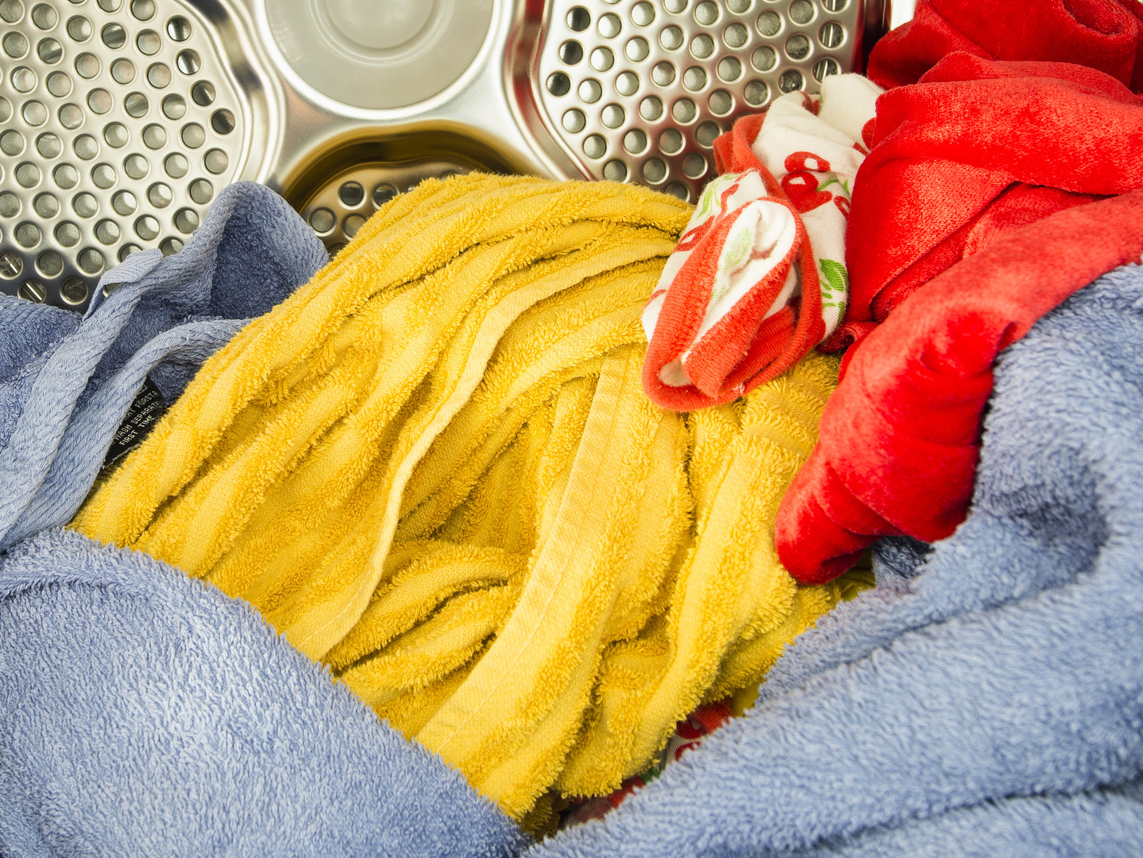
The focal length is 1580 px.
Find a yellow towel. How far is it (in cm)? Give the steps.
Pixel: (486, 484)
Edges: (213, 362), (801, 627)
Apparent size = sqrt((801 - 213)^2 + (627 - 362)^2) = 645 px
Actual size ≈ 20.5 cm
Depth = focal length * actual size / apparent size = 1580 * 20.5 / 645 = 50.2 cm
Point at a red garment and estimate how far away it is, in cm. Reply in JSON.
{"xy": [1011, 214], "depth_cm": 44.8}
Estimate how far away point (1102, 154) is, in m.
0.441
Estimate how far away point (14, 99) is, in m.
0.652
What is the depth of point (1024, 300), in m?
0.390
